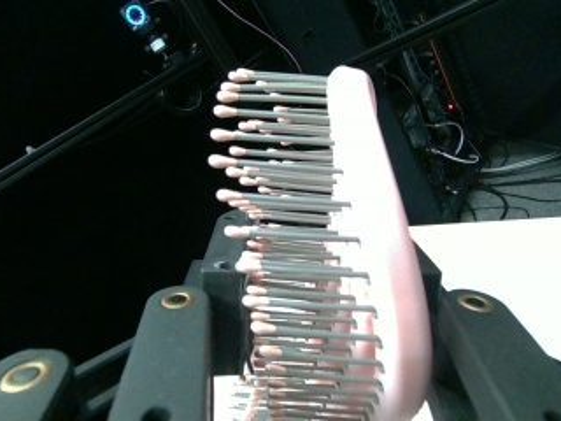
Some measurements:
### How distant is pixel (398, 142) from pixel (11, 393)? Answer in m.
Around 1.313 metres, point to point.

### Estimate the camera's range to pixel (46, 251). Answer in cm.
Close to 93.9 centimetres.

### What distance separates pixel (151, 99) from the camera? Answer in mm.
Looks like 1124 millimetres.

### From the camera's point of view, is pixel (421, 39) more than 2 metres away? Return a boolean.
false

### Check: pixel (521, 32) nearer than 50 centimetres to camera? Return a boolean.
false

